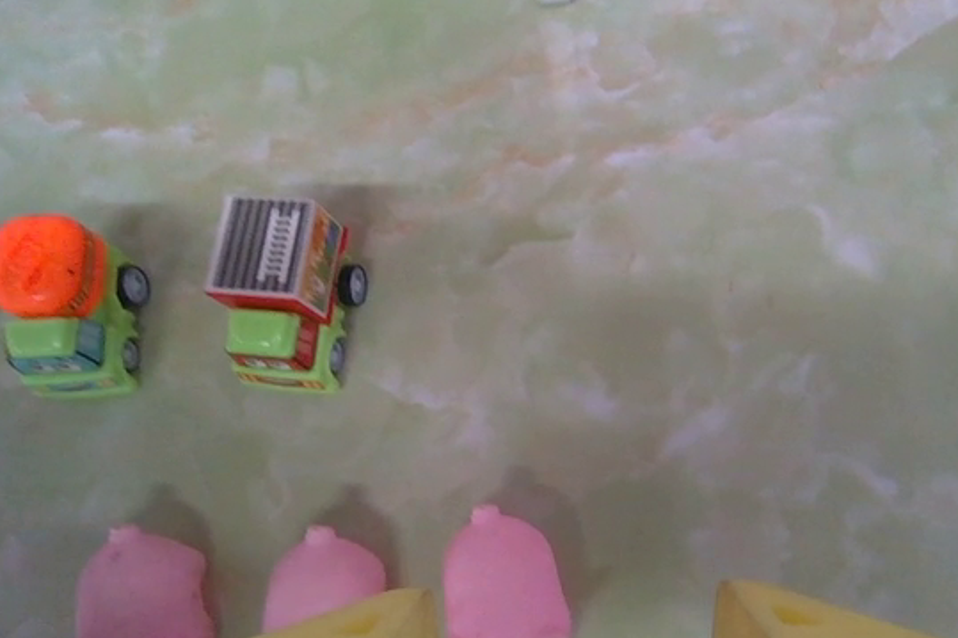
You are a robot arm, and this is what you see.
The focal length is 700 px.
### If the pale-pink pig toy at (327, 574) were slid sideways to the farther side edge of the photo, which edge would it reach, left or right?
Right.

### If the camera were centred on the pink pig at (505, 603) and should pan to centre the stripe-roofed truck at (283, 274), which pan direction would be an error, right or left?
Right.

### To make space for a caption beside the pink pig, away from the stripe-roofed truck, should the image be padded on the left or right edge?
Right.

